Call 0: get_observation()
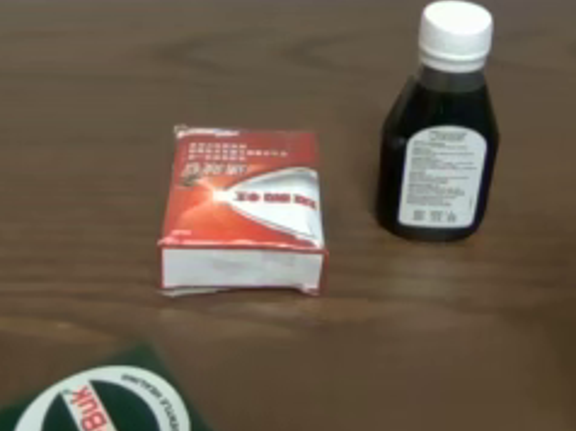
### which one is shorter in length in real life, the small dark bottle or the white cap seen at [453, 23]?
the white cap

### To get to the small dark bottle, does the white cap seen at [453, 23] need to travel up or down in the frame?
down

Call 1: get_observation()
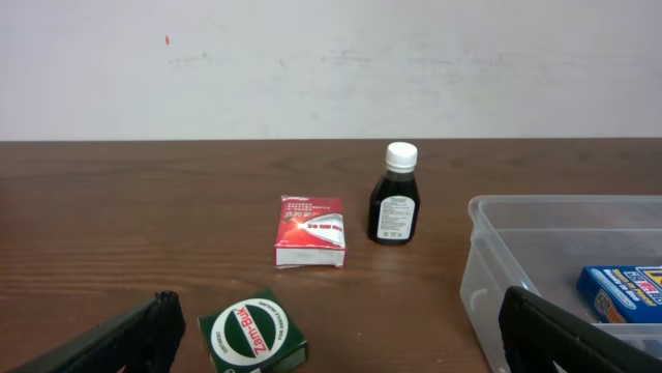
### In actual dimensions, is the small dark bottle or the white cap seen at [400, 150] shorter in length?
the white cap

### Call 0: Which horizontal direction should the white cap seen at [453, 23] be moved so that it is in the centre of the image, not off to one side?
left

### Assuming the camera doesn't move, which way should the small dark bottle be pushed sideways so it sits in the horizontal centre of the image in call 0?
left

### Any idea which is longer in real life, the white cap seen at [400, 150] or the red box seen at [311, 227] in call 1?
the red box

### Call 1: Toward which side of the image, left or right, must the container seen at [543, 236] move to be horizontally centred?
left

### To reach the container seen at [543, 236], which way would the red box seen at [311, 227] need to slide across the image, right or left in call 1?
right

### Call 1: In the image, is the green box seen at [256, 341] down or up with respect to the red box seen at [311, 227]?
down

